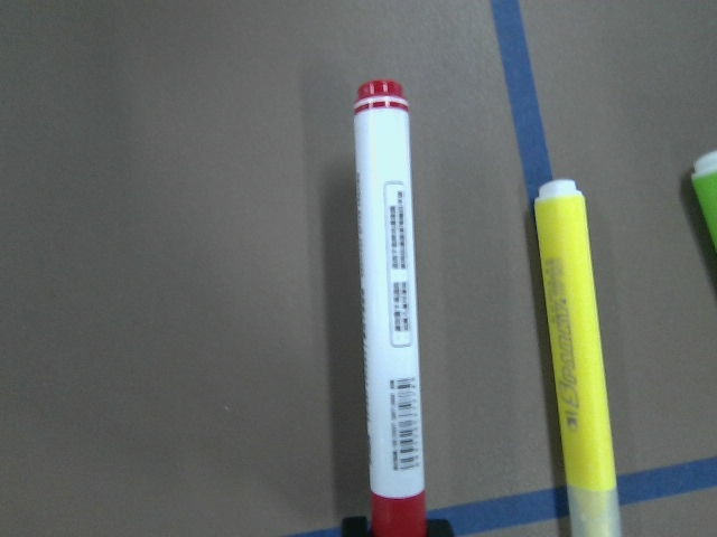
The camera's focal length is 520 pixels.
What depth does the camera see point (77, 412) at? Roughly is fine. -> I'd say 17 centimetres.
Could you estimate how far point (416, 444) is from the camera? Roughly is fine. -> It's roughly 14 centimetres from the lens.
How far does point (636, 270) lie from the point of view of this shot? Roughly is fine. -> The depth is 19 centimetres.
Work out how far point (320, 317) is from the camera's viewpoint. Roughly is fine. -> Approximately 18 centimetres.
